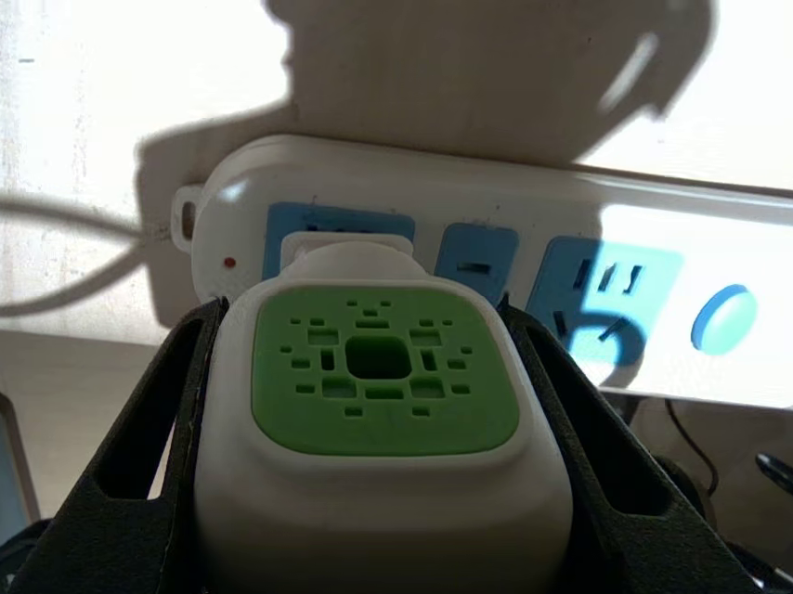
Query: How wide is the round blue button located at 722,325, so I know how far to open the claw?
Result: 1.9 cm.
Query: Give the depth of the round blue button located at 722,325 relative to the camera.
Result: 15.8 cm.
